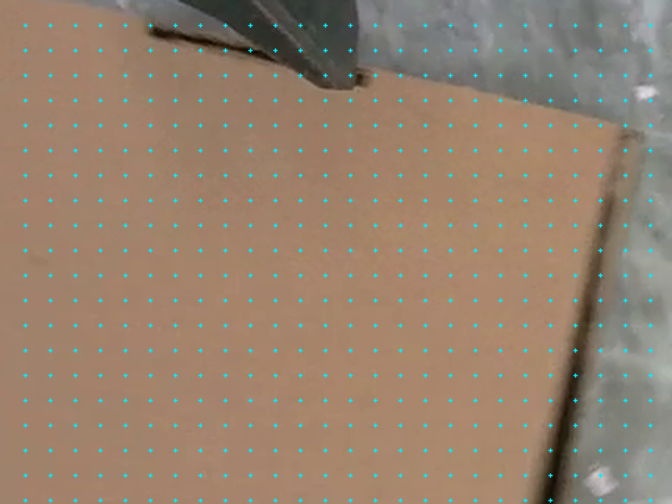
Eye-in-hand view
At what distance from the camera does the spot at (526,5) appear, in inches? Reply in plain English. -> 10.1 in from the camera.
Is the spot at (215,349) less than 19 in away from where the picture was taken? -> yes
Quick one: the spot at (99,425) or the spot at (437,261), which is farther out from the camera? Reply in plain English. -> The spot at (99,425).
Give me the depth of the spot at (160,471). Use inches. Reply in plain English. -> I'd say 9.5 in.
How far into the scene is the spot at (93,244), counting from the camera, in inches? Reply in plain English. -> Roughly 9.7 in.
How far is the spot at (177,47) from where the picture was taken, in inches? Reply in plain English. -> The camera is 9.2 in from the spot at (177,47).
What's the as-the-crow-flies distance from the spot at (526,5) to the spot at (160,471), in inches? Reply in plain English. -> They're about 6.2 in apart.
